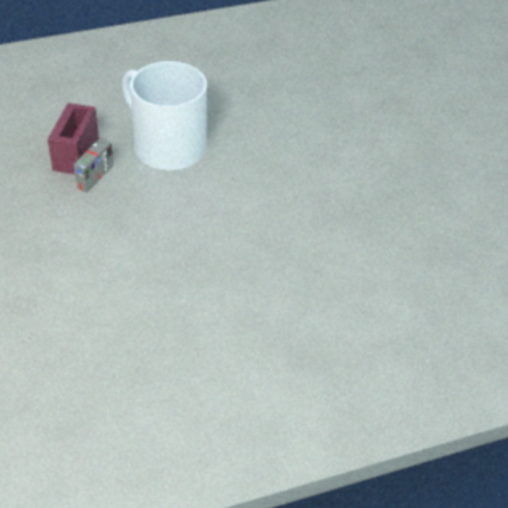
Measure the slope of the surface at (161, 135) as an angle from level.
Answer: 90 degrees
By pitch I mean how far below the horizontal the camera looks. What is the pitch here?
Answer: 47 degrees
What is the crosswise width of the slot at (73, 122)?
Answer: 1.8 cm
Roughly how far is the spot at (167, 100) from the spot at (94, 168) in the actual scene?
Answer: 14.2 cm
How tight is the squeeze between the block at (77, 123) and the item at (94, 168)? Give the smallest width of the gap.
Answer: 1.0 cm
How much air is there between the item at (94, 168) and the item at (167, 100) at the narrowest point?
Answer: 3.4 cm
